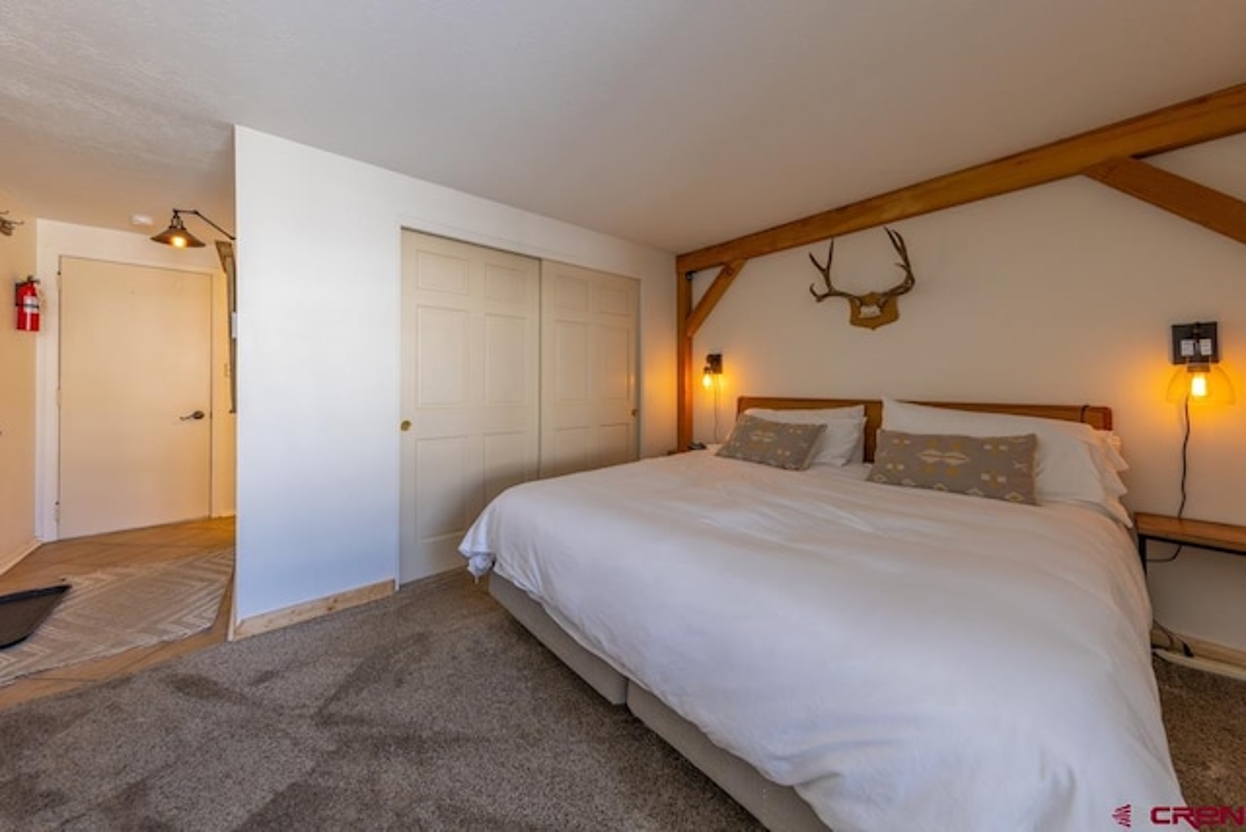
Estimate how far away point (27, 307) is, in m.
3.115
